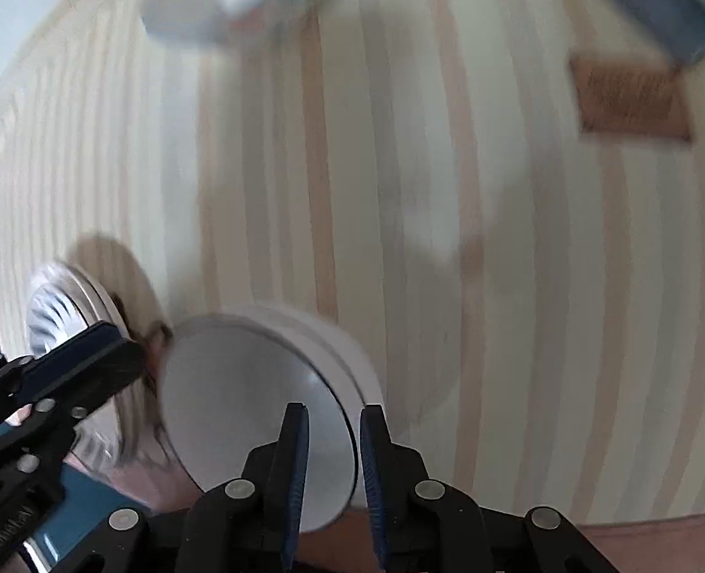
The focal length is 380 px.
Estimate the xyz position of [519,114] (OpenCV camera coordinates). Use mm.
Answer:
(87, -91, 172)

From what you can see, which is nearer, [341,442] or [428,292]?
[341,442]

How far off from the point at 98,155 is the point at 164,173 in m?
0.104

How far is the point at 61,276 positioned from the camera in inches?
10.14

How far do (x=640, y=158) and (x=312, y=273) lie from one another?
0.200m

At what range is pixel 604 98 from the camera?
0.152 meters

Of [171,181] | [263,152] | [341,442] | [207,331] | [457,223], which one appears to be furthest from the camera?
[171,181]

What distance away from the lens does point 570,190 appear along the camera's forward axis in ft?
0.551

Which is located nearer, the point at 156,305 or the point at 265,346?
the point at 265,346

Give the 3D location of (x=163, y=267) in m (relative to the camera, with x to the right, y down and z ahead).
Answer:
(-0.142, -0.016, 0.263)

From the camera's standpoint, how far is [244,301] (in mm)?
240

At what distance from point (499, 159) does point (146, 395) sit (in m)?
0.316

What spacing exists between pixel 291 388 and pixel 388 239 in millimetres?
96

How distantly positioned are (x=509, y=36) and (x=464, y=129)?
67 millimetres

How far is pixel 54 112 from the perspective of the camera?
1.012ft

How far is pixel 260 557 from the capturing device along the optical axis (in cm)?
5.7

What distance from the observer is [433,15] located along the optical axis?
0.177 m

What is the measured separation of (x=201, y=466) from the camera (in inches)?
6.44

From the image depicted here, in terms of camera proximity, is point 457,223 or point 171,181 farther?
point 171,181

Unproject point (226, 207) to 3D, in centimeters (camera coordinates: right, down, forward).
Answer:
(-8.2, -5.3, 23.7)

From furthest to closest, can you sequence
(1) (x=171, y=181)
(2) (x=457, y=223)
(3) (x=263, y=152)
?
1. (1) (x=171, y=181)
2. (3) (x=263, y=152)
3. (2) (x=457, y=223)

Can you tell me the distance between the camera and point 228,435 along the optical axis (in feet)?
0.529

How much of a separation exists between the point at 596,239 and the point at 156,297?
0.977ft
